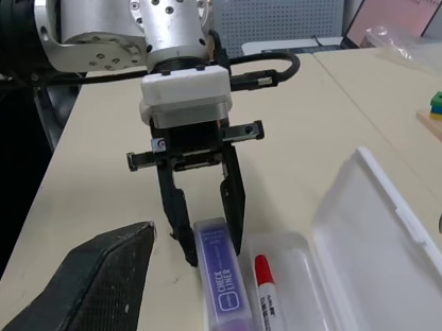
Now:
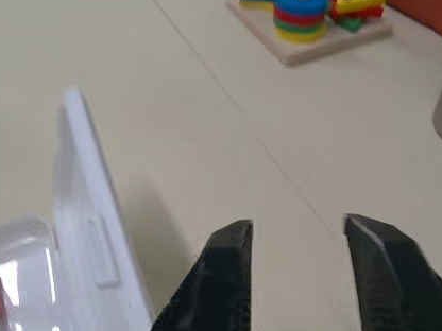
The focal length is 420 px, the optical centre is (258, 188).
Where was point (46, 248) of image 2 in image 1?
[303, 253]
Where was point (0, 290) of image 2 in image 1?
[273, 277]
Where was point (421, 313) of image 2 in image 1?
on the gripper
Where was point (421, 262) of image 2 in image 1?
on the gripper
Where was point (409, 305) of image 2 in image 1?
on the gripper
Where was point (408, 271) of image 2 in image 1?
on the gripper
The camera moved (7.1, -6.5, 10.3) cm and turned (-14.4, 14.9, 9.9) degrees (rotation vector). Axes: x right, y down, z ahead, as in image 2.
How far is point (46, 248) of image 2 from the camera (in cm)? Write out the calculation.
Match in image 1: (303, 253)
Lens distortion: small
With the camera's turn undone = (303, 253) rotated by (14.4, -14.9, -9.9) degrees = (194, 148)
Parallax in x = 194 - 46 = 148 px
Pixels from centre = 194 - 258 = -64 px
Depth = (focal length · move right - pixels from centre · move ahead) / parallax = (420 · 7.1 - (-64) · 10.3) / 148 = (2982 - (-659.2)) / 148 = 3641.2 / 148 = 24.6 cm
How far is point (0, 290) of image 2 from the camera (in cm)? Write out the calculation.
Match in image 1: (273, 277)
Lens distortion: small
With the camera's turn undone = (273, 277) rotated by (14.4, -14.9, -9.9) degrees = (169, 176)
Parallax in x = 169 - 0 = 169 px
Pixels from centre = 169 - 258 = -89 px
Depth = (focal length · move right - pixels from centre · move ahead) / parallax = (420 · 7.1 - (-89) · 10.3) / 169 = (2982 - (-916.7)) / 169 = 3898.7 / 169 = 23.1 cm
